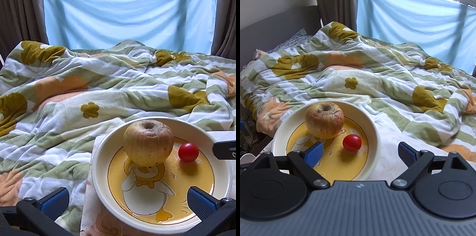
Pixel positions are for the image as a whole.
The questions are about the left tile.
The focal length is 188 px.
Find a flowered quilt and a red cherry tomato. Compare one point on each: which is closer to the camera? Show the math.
Flowered quilt: pixel (77, 101), depth ≈ 64.8 cm
Red cherry tomato: pixel (188, 151), depth ≈ 26.8 cm
Compare the depths: 26.8 < 64.8
Answer: red cherry tomato
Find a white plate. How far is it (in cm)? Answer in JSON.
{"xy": [100, 164], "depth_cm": 25.9}
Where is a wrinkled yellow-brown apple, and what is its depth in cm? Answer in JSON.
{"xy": [148, 143], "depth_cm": 23.6}
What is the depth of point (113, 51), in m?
1.02
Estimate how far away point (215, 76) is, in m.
0.77
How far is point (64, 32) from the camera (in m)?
1.19
